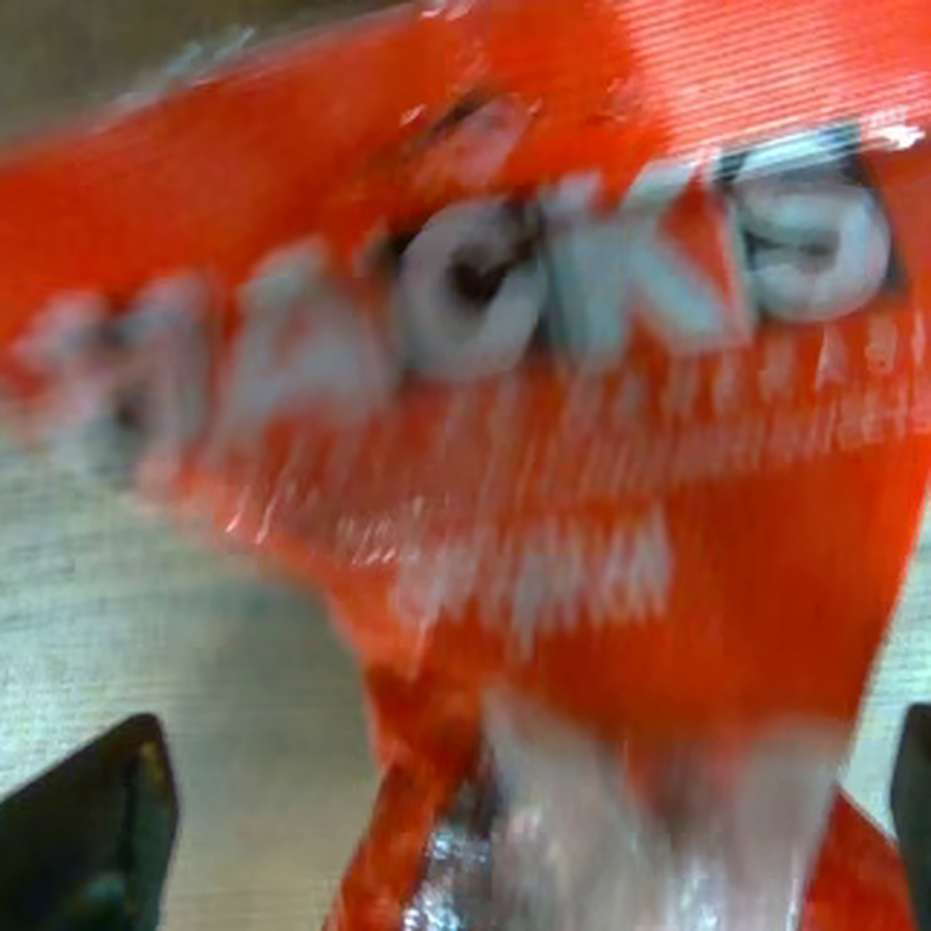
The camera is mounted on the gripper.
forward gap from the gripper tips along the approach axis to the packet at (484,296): 1.1 in
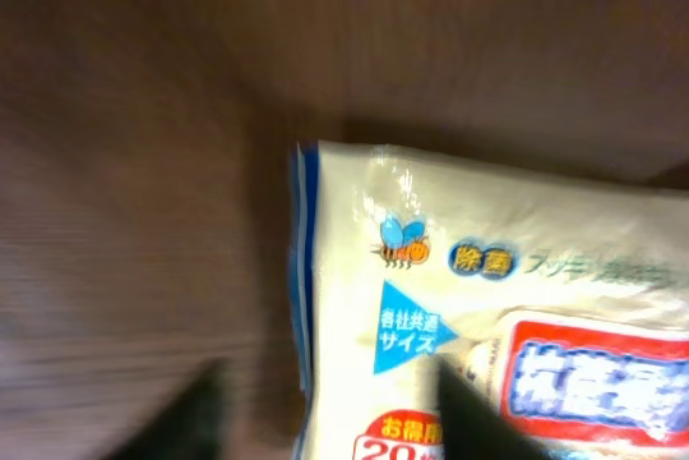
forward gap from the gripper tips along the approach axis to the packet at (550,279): 1.6 in
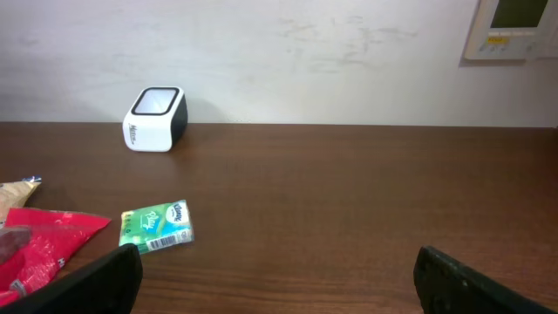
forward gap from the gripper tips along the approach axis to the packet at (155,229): 6.9 in
